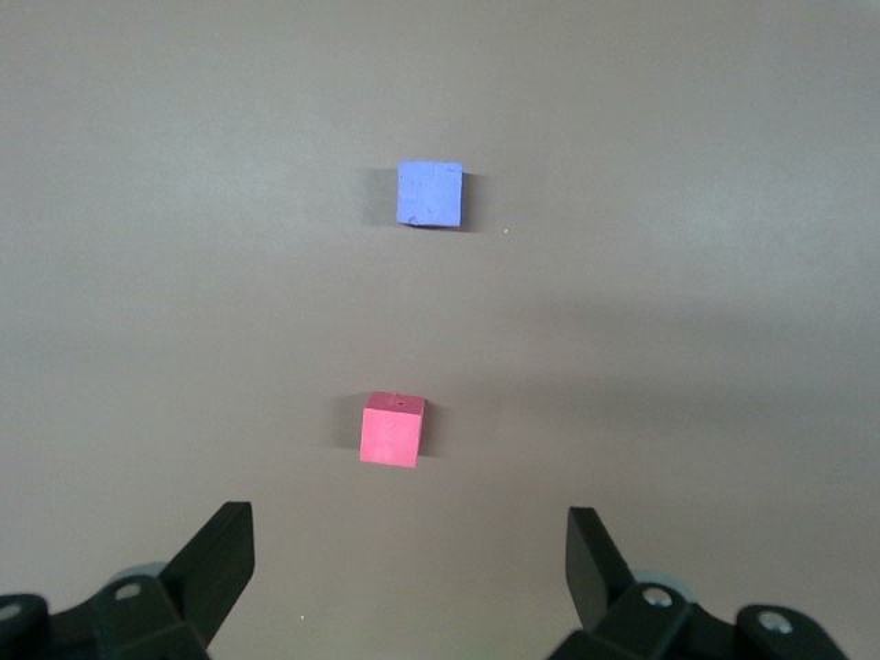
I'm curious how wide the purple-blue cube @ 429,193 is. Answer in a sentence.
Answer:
The physical width of the purple-blue cube @ 429,193 comes out to 6.3cm.
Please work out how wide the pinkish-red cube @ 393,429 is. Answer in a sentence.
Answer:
The breadth of the pinkish-red cube @ 393,429 is about 6.3cm.
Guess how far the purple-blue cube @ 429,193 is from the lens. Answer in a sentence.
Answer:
By my estimate, the purple-blue cube @ 429,193 is 51.0cm from the camera.
